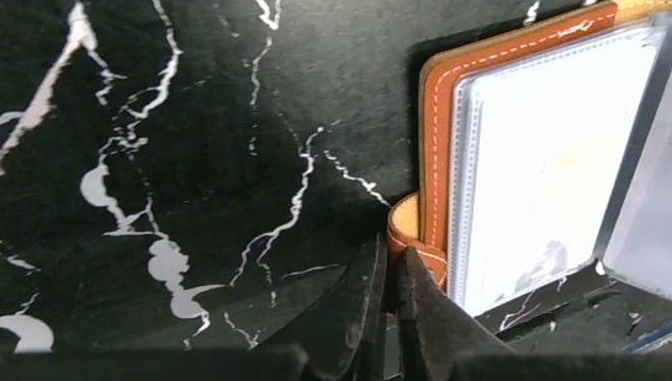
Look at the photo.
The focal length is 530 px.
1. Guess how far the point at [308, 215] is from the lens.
Approx. 0.137 m.
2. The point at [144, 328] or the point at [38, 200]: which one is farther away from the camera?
The point at [144, 328].
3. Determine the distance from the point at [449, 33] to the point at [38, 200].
Approx. 0.091 m.
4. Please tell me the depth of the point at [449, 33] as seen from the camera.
Approx. 0.118 m.
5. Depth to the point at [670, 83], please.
Approx. 0.130 m.
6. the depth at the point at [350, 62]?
Approx. 0.114 m.
